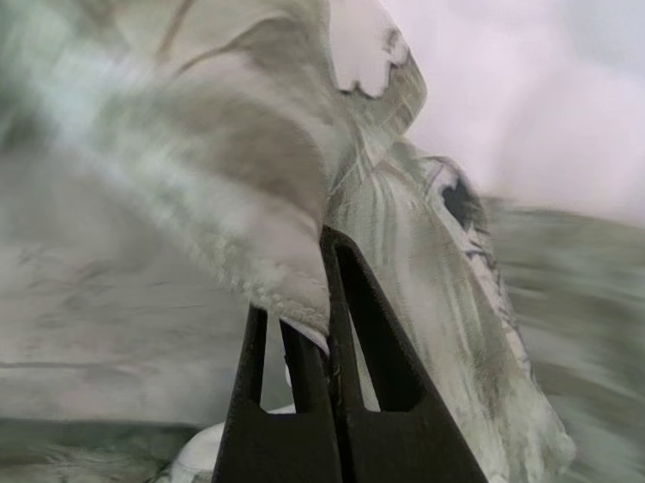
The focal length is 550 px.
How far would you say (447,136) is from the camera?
269mm

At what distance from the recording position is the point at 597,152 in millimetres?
215

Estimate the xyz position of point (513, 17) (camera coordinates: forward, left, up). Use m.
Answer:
(0.244, -0.079, 0.094)

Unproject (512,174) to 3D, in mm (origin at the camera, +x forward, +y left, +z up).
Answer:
(243, -79, 28)

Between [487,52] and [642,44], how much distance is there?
0.205ft

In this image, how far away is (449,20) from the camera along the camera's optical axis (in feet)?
0.871

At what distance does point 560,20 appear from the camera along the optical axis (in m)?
0.228

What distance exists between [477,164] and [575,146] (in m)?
0.046

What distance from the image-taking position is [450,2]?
0.867ft

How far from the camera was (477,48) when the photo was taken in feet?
0.843

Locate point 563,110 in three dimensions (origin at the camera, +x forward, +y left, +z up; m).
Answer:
(0.226, -0.092, 0.051)

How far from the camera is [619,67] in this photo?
21.1cm

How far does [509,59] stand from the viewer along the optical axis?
24.6cm

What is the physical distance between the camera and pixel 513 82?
244 millimetres

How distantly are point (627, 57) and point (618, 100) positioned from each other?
0.015m
